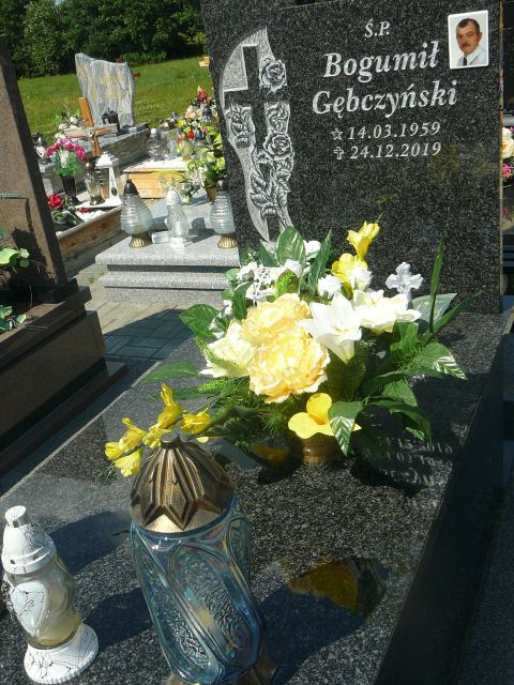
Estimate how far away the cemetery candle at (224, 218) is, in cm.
369.3
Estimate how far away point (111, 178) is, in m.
4.89
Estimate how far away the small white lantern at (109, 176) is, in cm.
495.3
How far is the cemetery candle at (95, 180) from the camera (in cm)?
494.6
